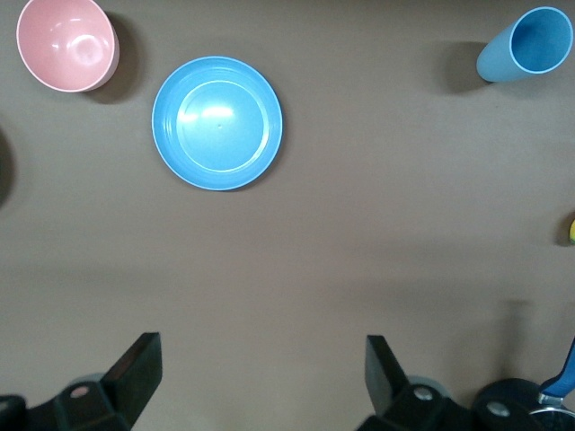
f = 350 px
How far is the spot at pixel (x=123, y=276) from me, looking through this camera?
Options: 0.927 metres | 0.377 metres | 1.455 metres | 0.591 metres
0.591 metres
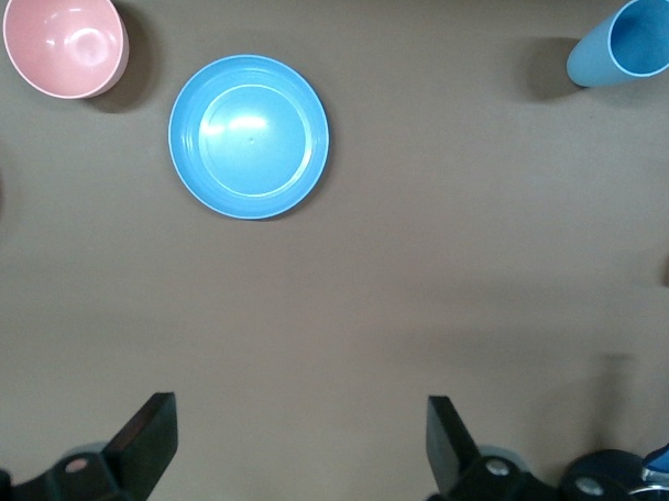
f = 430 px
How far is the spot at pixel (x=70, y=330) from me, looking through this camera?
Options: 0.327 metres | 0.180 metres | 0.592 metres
0.592 metres
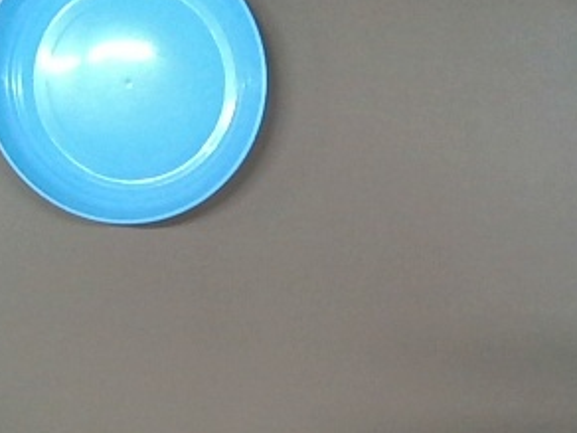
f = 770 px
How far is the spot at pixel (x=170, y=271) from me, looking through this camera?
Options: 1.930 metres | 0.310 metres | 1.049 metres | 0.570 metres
0.570 metres
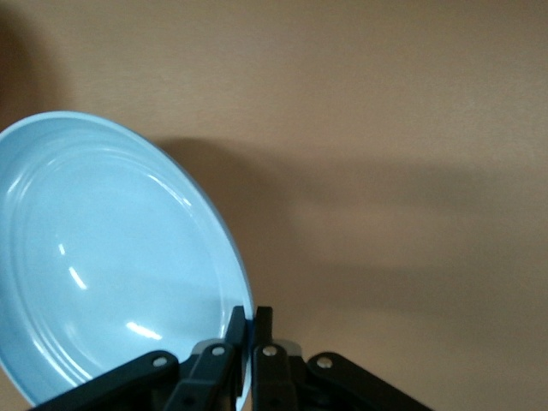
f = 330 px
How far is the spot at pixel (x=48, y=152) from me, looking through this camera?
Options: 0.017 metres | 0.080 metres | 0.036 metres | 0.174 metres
0.174 metres
